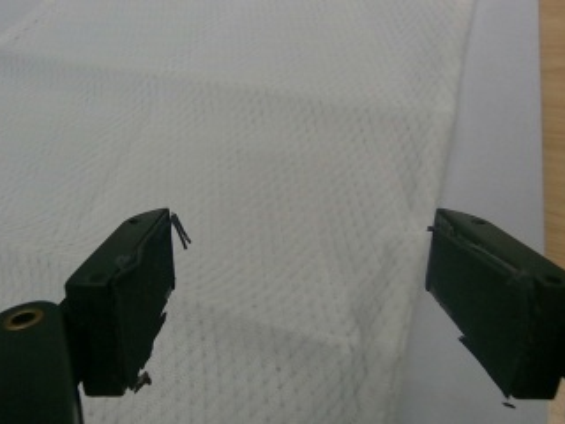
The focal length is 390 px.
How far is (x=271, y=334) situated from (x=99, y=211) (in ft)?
0.423

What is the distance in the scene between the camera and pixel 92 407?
0.558 feet

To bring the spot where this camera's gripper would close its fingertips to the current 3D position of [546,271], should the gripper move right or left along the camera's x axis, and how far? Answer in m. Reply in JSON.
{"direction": "right", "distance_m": 0.043}

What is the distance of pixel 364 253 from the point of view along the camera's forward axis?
20.4cm

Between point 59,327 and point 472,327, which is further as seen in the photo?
point 472,327

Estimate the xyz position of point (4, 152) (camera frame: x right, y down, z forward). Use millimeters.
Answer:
(-196, -42, 261)

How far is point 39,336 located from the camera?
2.34 inches

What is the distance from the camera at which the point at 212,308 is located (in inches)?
7.60

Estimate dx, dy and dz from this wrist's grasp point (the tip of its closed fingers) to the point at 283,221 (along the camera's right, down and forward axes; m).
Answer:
(-0.004, -0.001, 0.104)

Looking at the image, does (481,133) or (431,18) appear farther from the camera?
(431,18)

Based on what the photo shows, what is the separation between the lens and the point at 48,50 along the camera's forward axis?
0.321 meters

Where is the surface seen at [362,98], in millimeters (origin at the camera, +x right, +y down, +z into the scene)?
(54, -77, 261)

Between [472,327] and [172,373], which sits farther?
[172,373]

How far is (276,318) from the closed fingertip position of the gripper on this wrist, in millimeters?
89

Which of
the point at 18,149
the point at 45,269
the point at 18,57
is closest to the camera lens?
the point at 45,269

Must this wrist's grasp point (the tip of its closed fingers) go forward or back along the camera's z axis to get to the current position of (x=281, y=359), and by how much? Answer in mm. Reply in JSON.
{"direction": "forward", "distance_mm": 65}

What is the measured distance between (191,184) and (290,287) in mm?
89

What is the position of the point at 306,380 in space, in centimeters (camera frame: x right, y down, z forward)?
(1.1, 7.6, 17.3)

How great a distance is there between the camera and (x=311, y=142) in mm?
245

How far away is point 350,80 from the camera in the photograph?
0.887 ft

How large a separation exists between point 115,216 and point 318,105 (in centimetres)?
14.9

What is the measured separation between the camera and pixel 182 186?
0.234m

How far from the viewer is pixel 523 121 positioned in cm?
24.0

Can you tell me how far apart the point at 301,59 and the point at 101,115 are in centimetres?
15.3

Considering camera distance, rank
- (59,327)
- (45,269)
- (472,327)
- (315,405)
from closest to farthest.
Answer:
(59,327)
(472,327)
(315,405)
(45,269)

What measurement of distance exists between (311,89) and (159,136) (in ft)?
0.361
